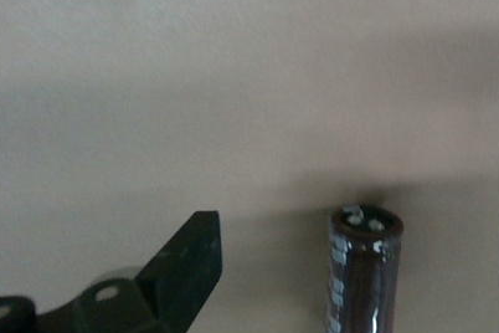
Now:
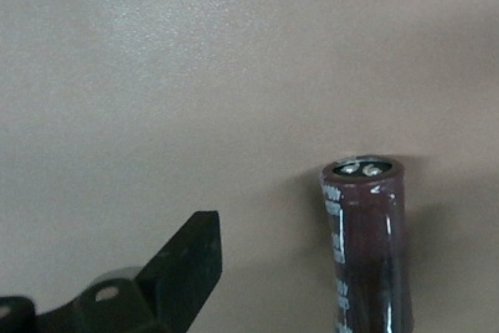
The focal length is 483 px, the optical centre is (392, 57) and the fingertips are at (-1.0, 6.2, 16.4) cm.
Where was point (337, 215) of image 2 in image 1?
[341, 263]
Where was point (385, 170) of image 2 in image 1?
[387, 227]
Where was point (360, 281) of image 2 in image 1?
[353, 322]
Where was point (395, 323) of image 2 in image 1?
out of view
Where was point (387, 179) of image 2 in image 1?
[389, 237]
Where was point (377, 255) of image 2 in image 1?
[371, 302]
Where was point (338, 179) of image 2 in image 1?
[346, 232]
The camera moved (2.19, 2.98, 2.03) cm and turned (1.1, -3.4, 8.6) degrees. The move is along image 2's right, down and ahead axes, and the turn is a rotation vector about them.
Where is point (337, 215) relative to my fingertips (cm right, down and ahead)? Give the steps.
Match in image 1: (341, 263)
Lens distortion: small
Corrected for the turn = (341, 263) rotated by (-1.1, 3.4, -8.6) degrees = (402, 277)
Shift in x = 402 - 337 = 65 px
Pixels from centre = 402 - 392 = 10 px
Depth = (focal length * move right - pixels from centre * move ahead) / shift = (483 * 2.19 - 10 * 2.03) / 65 = (1057.77 - 20.3) / 65 = 1037.47 / 65 = 16.0 cm
Right of the camera = (x - centre x) * depth / focal length = (337 - 392) * 16.0 / 483 = -1.8 cm
Down from the camera = (y - centre y) * depth / focal length = (215 - 57) * 16.0 / 483 = 5.2 cm
From the fingertips = (right, down, depth) - fingertips = (-1.8, 5.2, 16.0) - (-1.0, 6.2, 16.4) = (-0.8, -1.0, -0.4) cm
Would closing now pinch that exact spot? maybe
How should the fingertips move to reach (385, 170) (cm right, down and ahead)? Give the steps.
Match in image 1: (387, 227)
Lens distortion: small
Corrected for the turn = (387, 227) rotated by (-1.1, 3.4, -8.6) degrees = (442, 235)
Shift in y = 235 - 170 = 65 px
Pixels from centre = 235 - 57 = 178 px
Depth = (focal length * move down - pixels from centre * move ahead) / shift = (483 * 2.98 - 178 * 2.03) / 65 = (1439.34 - 361.34) / 65 = 1078 / 65 = 16.6 cm
Right of the camera = (x - centre x) * depth / focal length = (385 - 392) * 16.6 / 483 = -0.2 cm
Down from the camera = (y - centre y) * depth / focal length = (170 - 57) * 16.6 / 483 = 3.9 cm
From the fingertips = (right, down, depth) - fingertips = (-0.2, 3.9, 16.6) - (-1.0, 6.2, 16.4) = (0.8, -2.3, 0.2) cm
Would closing now pinch that exact spot? no
